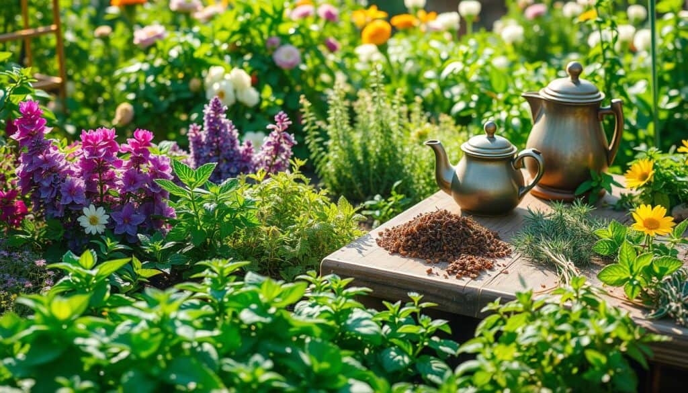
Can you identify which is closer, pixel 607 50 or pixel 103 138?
pixel 103 138

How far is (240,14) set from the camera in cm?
461

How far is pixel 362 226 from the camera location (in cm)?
347

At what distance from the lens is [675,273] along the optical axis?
218 cm

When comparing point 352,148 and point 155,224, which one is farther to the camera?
point 352,148

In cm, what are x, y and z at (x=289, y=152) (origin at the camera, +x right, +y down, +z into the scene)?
(-23, -19, 334)

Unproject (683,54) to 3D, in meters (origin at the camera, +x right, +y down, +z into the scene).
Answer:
(1.95, -0.81, 4.45)

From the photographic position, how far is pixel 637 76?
4469mm

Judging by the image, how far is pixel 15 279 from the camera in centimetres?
254

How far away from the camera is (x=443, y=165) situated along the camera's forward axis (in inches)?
114

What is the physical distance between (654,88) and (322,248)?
5.56 feet

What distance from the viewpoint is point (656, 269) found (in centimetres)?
210

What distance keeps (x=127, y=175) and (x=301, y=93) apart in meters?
1.94

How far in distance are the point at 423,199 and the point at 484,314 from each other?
3.60 feet

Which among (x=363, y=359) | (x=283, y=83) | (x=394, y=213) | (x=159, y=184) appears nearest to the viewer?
(x=363, y=359)

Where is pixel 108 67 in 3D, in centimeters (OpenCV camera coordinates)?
(-163, -90, 539)

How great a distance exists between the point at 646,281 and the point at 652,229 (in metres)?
0.29

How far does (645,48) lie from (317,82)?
79.1 inches

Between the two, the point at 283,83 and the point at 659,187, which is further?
the point at 283,83

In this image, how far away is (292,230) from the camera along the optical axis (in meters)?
2.81

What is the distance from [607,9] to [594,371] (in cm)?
240

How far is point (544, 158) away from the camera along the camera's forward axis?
118 inches

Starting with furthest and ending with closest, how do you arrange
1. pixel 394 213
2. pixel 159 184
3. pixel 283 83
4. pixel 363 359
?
pixel 283 83 > pixel 394 213 > pixel 159 184 > pixel 363 359
